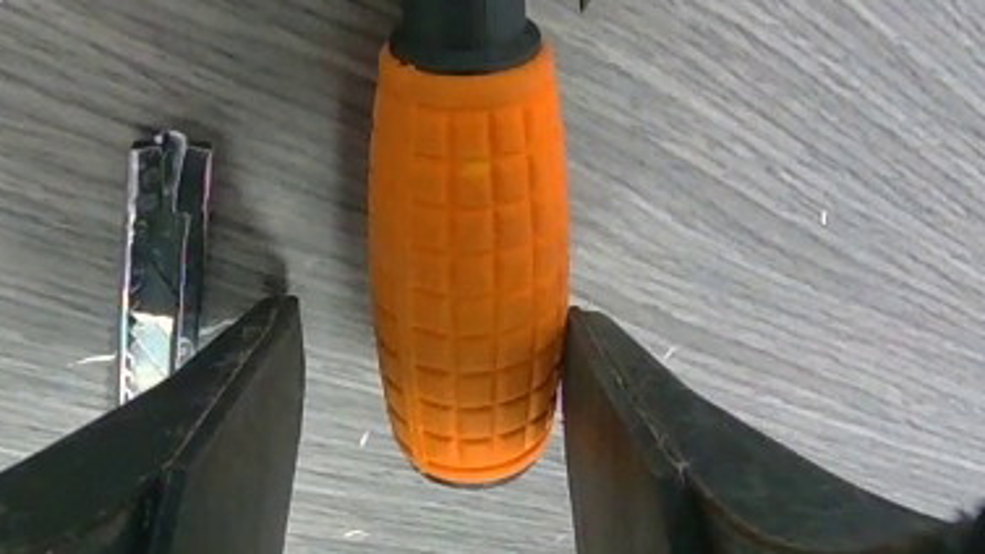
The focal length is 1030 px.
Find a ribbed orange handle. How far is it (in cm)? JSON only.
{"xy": [468, 147], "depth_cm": 11.9}
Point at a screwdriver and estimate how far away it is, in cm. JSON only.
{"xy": [468, 207], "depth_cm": 12.2}
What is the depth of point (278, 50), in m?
0.12
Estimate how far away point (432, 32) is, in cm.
11.5
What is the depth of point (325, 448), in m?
0.17
